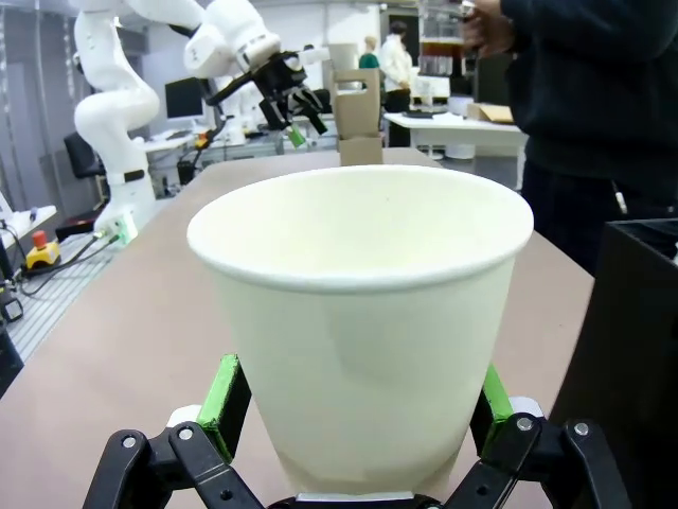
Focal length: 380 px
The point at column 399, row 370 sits 7.2 cm from the camera.
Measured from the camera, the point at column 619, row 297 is 13.5 cm away.
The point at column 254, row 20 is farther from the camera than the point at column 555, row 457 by 53.3 cm.
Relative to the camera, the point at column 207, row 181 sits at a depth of 87.4 cm.
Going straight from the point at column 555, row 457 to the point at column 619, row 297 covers 9.1 cm.
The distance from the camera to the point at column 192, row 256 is 48.3 cm.
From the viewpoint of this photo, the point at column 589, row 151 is 43.3 cm away.
